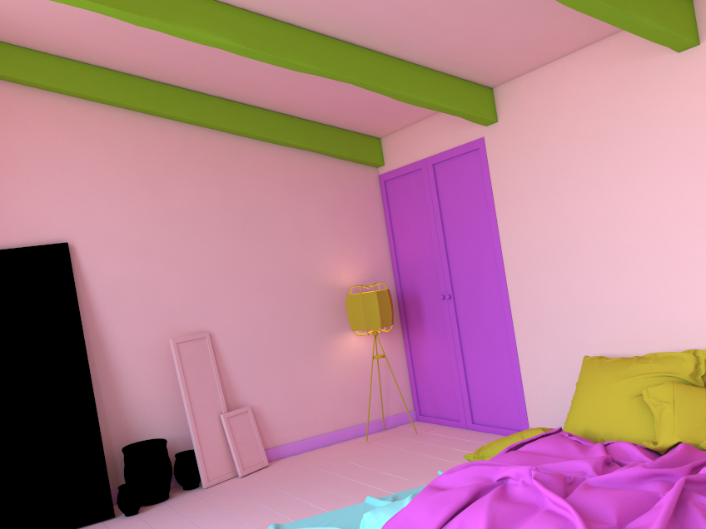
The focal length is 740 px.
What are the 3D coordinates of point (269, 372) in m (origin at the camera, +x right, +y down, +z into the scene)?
(-0.78, 1.01, 6.88)

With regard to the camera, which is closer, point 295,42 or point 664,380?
point 664,380

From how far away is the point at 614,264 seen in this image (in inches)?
207

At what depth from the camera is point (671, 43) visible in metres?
4.51

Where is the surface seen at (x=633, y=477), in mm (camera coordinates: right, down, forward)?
(1349, 1022, 3583)

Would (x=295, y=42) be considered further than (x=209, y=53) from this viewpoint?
No

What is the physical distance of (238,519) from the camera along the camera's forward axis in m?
5.20

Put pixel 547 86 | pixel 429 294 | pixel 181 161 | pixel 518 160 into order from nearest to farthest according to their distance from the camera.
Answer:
pixel 547 86, pixel 518 160, pixel 181 161, pixel 429 294

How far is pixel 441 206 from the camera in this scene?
6.88 m

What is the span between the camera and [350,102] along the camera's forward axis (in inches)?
261

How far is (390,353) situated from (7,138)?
13.4 ft

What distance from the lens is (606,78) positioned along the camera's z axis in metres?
5.11

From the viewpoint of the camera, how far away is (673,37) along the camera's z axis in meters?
4.43

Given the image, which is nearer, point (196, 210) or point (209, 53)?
point (209, 53)

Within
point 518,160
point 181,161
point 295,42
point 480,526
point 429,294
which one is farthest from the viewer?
point 429,294

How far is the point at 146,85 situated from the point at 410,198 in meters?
2.69

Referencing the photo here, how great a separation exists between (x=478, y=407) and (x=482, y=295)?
3.47ft

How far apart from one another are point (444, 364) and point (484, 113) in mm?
2469

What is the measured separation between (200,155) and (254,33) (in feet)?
6.33

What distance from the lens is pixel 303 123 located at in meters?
7.14

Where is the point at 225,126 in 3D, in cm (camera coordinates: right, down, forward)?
(-117, -127, 673)

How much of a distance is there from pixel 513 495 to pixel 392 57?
3356mm

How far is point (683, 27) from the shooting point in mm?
4434
